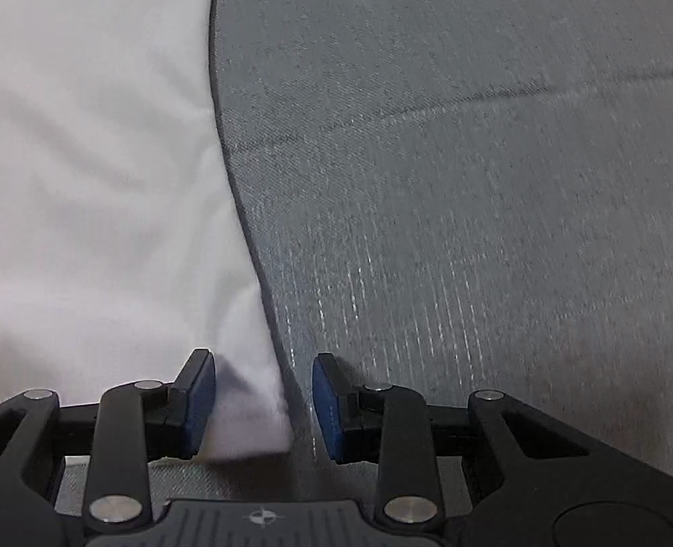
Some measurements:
[request] Is the surface at (462, 265) at less than 40 centimeters from the camera?
[reply] Yes.
[request] Estimate the camera's range to the surface at (141, 540). Answer in cm. Round it.
[reply] 5 centimeters or so.
[request] Estimate the camera's range to the surface at (350, 17). Answer in cm. Round it.
[reply] Looks like 21 centimeters.
[request] Out of the surface at (45, 142) and the surface at (568, 183), which one is the farther away?
[reply] The surface at (45, 142) is the more distant one.
